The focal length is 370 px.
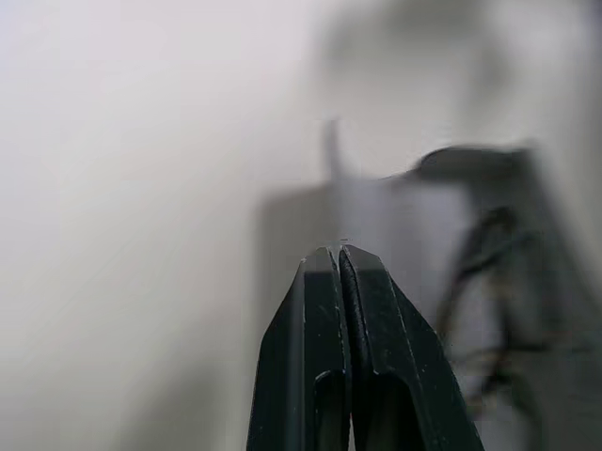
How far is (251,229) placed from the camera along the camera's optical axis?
0.176 meters

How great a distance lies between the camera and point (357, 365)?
0.061 m

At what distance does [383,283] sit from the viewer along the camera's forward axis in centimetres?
7.2

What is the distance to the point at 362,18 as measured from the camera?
0.813 ft

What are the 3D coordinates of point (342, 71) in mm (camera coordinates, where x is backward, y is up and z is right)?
(-224, 94, 25)

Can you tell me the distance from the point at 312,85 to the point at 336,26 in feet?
0.188

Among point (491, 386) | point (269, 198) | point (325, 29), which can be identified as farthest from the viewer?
point (325, 29)

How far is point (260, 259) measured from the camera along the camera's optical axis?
0.168 m

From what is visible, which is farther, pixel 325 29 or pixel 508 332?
pixel 325 29

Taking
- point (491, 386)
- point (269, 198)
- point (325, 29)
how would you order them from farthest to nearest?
1. point (325, 29)
2. point (269, 198)
3. point (491, 386)

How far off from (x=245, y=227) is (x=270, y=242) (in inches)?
0.58

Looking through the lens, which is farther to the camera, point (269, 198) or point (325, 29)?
point (325, 29)

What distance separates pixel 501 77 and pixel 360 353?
0.226 m

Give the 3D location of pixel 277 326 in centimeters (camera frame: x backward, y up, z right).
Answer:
(-6.6, -1.8, -0.4)

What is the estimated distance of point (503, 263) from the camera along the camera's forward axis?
0.165 meters

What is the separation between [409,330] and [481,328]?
10.7 centimetres

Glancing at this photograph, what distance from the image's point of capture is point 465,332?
15.2cm

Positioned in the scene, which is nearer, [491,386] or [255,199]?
[491,386]

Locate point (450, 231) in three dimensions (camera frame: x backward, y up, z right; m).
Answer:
(-0.172, -0.002, 0.069)

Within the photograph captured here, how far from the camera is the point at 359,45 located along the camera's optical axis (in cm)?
23.5

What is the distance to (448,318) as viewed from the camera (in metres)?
0.155
